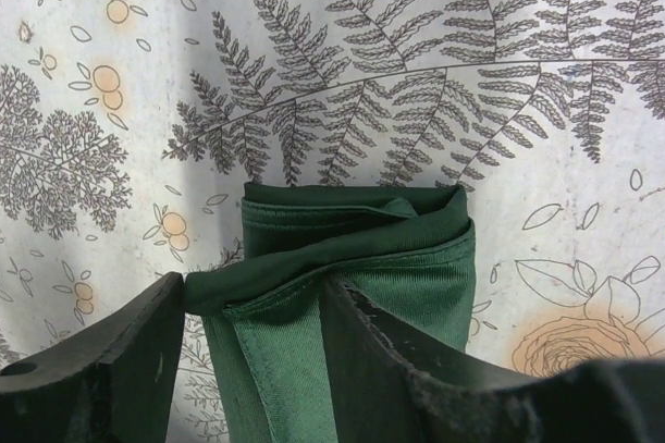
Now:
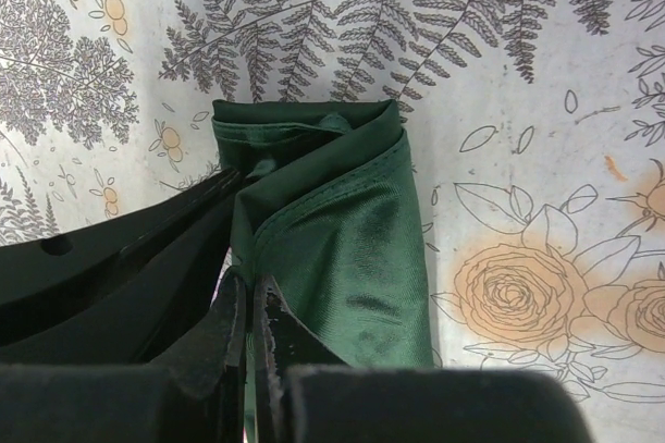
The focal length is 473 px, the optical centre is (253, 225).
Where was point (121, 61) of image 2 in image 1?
[111, 138]
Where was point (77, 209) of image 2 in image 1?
[32, 309]
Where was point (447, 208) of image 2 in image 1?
[507, 285]
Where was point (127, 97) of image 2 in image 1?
[117, 179]
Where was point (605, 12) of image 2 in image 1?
out of view
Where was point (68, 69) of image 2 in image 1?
[32, 147]
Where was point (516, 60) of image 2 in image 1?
[583, 141]
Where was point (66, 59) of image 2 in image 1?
[31, 135]
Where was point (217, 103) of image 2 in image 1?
[249, 186]
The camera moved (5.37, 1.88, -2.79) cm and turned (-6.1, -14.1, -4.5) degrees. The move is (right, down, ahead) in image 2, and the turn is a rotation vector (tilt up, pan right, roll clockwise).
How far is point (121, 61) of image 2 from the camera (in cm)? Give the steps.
Match in image 1: (111, 138)
Lens distortion: small
With the camera's turn undone = (111, 138) rotated by (6.1, 14.1, 4.5) degrees = (238, 83)
Parallax in x = 238 − 121 = 117 px
Pixels from centre = 238 − 253 = -15 px
Depth = (focal length × move right − pixels from centre × move ahead) ÷ parallax = (473 × 5.37 − (-15) × (-2.79)) ÷ 117 = (2540.01 − 41.85) ÷ 117 = 2498.16 ÷ 117 = 21.4 cm
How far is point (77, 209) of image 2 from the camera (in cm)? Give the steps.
Match in image 1: (32, 309)
Lens distortion: small
With the camera's turn undone = (32, 309) rotated by (6.1, 14.1, 4.5) degrees = (160, 242)
Parallax in x = 160 − 77 = 83 px
Pixels from centre = 160 − 253 = -93 px
Depth = (focal length × move right − pixels from centre × move ahead) ÷ parallax = (473 × 5.37 − (-93) × (-2.79)) ÷ 83 = (2540.01 − 259.47) ÷ 83 = 2280.54 ÷ 83 = 27.5 cm
